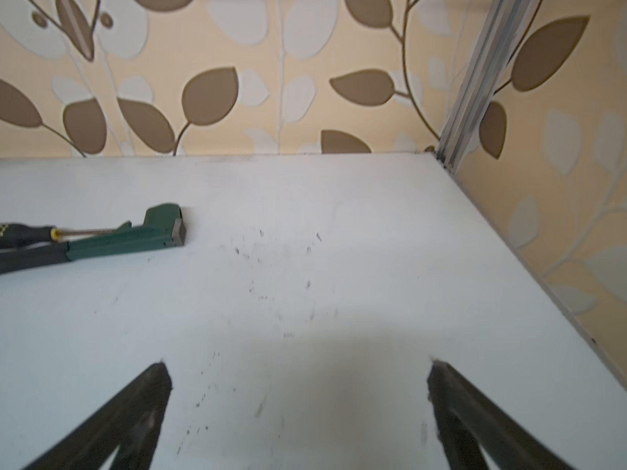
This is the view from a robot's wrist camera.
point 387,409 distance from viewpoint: 0.204 m
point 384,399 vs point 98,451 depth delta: 0.147 m
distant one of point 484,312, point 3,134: point 3,134
